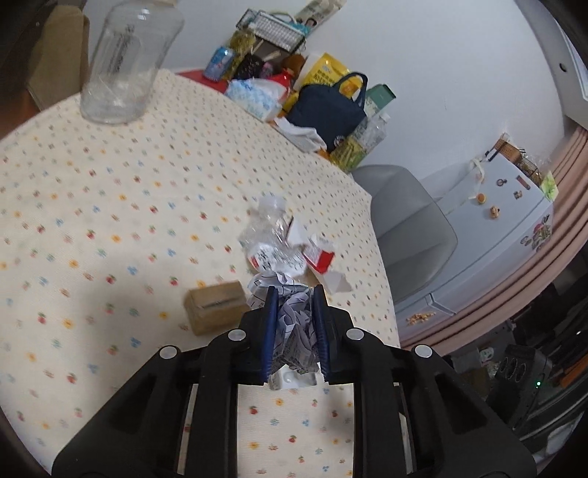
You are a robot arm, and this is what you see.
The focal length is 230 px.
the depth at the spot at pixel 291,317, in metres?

Approx. 0.115m

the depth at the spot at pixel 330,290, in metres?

Approx. 0.239m

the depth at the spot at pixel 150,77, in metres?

Approx. 0.213m

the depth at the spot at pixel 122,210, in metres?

Approx. 0.169m

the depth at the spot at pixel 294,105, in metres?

Approx. 0.637m

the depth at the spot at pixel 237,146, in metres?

Approx. 0.366m

